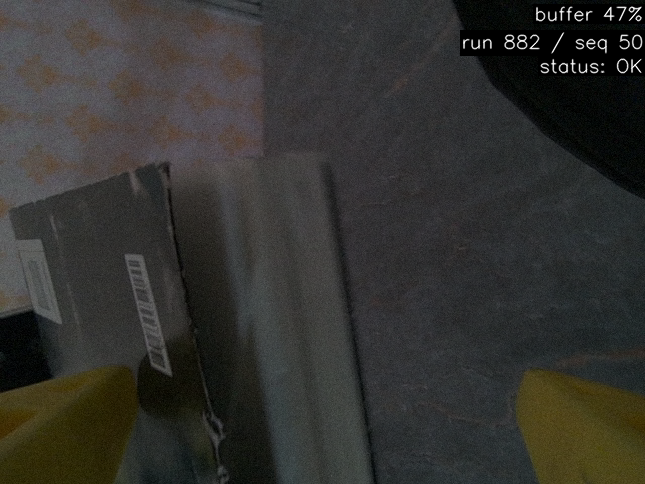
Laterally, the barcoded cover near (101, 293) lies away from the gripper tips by 2.2 inches left.
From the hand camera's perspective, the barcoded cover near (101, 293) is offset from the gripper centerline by 0.7 inches up.
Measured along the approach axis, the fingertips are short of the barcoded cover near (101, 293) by 0.5 inches.
